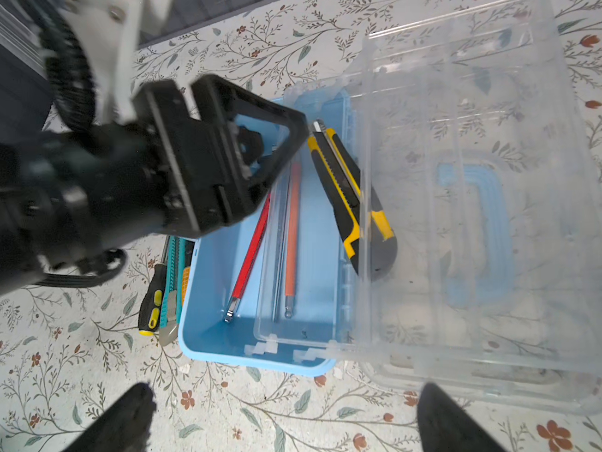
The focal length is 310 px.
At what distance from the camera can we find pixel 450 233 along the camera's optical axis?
1.018ft

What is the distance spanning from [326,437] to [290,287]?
0.439ft

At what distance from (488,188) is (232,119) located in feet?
0.879

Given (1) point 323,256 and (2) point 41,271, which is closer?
(2) point 41,271

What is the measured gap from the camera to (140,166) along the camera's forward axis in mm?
142

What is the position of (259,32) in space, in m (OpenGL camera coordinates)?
(-0.073, 0.309, -0.524)

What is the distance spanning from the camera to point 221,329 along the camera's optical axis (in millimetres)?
346

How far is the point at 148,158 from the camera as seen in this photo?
0.145 metres

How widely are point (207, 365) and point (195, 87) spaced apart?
29.3 centimetres

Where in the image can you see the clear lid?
(482, 195)

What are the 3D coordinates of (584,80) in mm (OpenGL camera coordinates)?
(279, 135, -320)

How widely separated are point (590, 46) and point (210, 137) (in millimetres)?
406

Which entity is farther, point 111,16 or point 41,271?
point 111,16

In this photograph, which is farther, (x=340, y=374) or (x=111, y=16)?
(x=340, y=374)

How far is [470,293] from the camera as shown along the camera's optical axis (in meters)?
0.287

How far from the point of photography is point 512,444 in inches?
9.58

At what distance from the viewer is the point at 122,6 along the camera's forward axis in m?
0.145

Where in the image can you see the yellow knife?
[348,195]

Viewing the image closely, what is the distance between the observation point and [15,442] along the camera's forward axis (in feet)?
1.297
